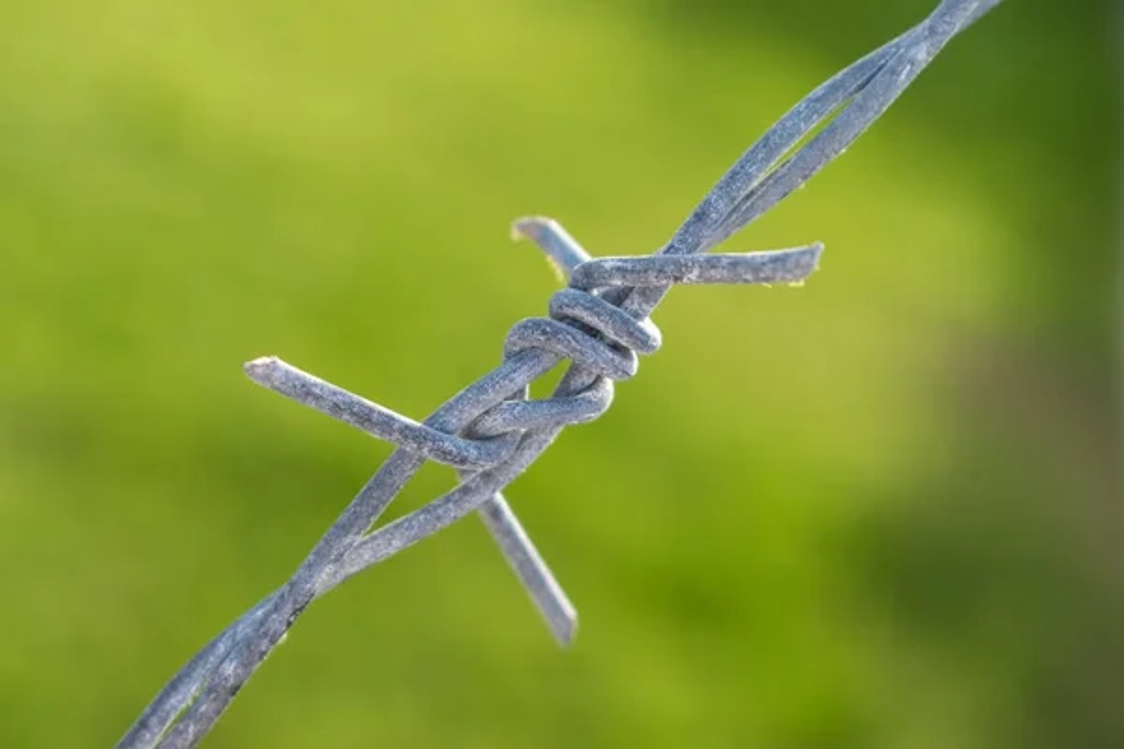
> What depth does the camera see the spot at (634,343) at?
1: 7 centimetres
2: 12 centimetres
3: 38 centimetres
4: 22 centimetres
2
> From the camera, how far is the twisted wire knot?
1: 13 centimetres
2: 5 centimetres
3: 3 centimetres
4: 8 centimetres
1
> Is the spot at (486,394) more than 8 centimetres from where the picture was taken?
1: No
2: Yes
2
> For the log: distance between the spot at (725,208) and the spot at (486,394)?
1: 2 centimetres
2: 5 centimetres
1
